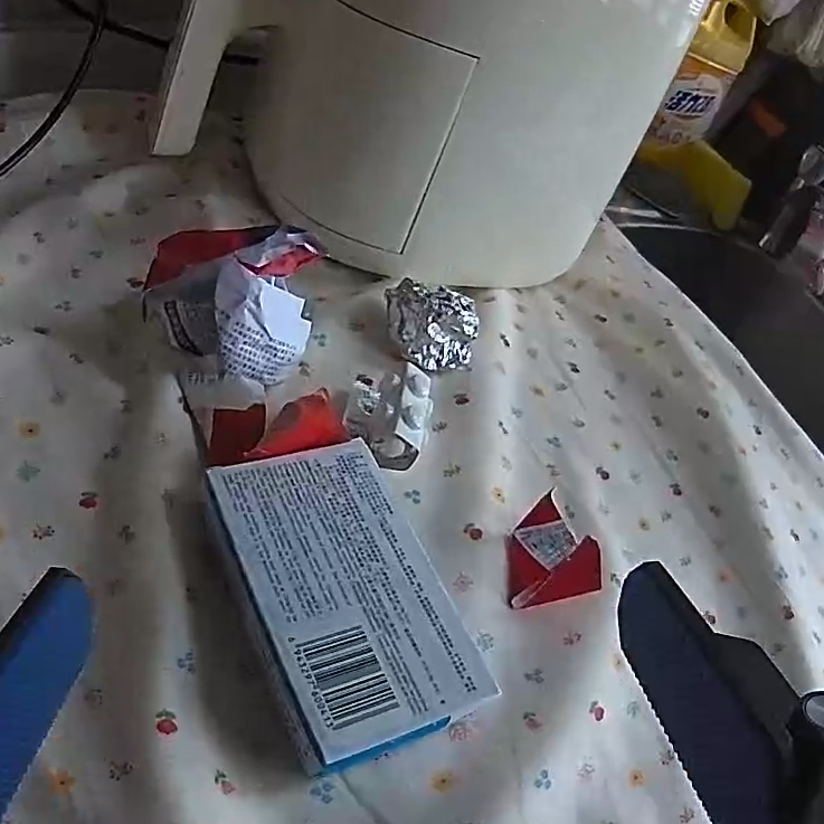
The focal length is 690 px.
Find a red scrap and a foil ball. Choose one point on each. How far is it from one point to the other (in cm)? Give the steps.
Red scrap: pixel (286, 428), depth ≈ 23.3 cm
Foil ball: pixel (434, 328), depth ≈ 30.6 cm
Gap across the image ≈ 7.1 cm
Depth gap = 30.6 - 23.3 = 7.3 cm
Straight-line distance = √(gap across the image² + depth gap²) = √(7.1² + 7.3²) = 10.2 cm
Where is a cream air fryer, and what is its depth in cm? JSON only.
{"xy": [465, 37], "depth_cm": 26.3}
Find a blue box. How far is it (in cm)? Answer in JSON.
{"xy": [348, 607], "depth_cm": 20.1}
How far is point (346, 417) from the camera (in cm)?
27.6
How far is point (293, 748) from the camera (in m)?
0.185
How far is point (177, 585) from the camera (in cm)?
20.6
